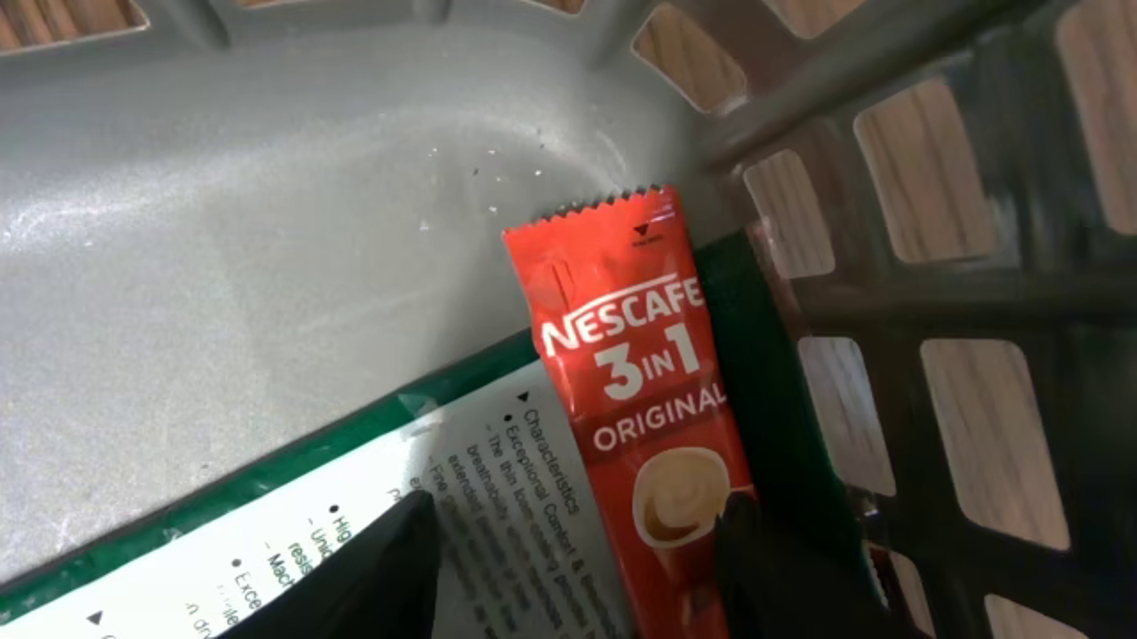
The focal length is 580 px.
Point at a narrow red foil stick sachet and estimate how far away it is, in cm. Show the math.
Position in the image: (601, 258)
Edge pixels: (578, 444), (726, 402)
Apparent size = √((726 − 578)² + (444 − 402)²) = 154 px
Physical size ≈ 2.6 cm
Depth = focal length × physical size ÷ apparent size = 580 × 2.6 ÷ 154 = 9.8 cm
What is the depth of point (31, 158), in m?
0.082
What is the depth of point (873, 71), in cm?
7.0
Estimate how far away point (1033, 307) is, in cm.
6.2
